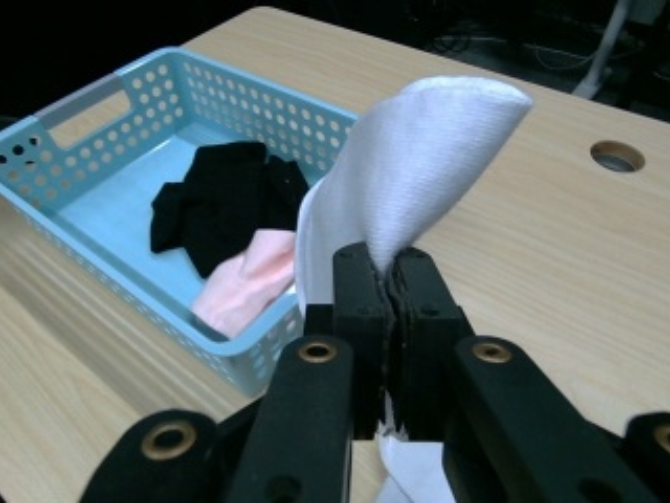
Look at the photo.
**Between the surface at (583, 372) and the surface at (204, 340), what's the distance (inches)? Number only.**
9.6

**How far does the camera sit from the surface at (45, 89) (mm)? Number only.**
878

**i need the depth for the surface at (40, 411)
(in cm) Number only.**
29.9

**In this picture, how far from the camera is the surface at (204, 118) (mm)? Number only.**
480

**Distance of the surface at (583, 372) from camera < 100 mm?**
no

